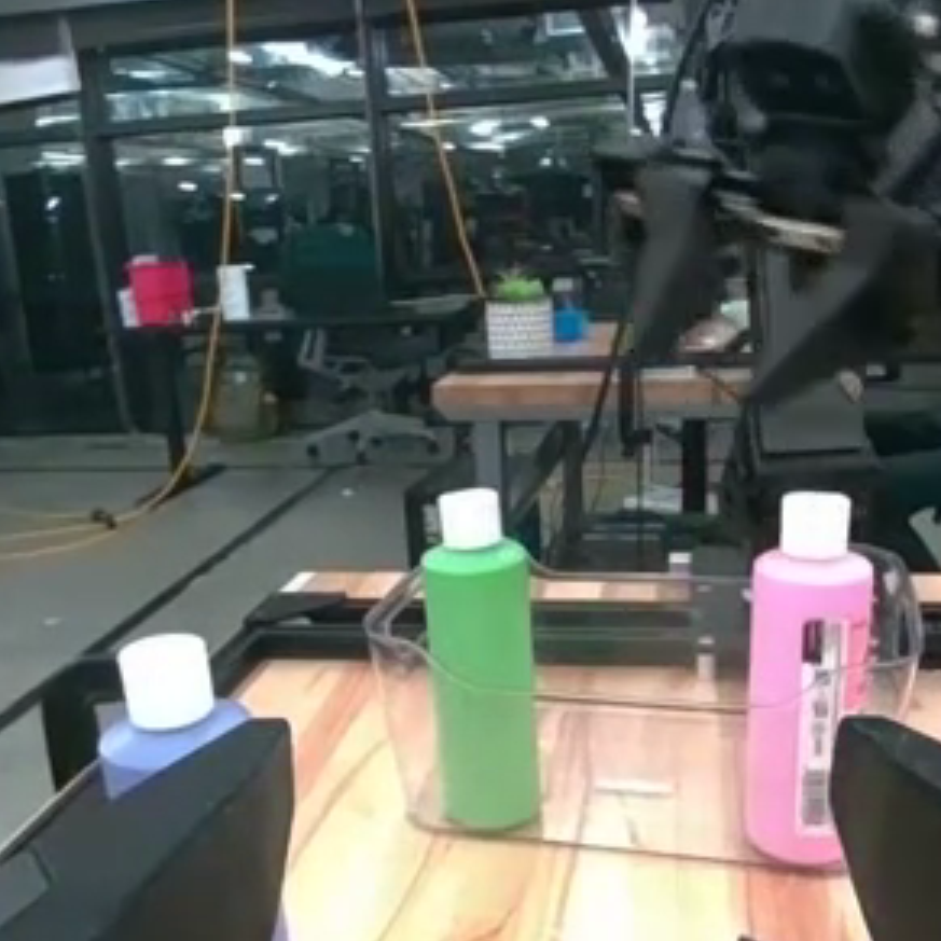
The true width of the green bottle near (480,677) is 0.048 m.
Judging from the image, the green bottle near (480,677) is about 0.167 m long.
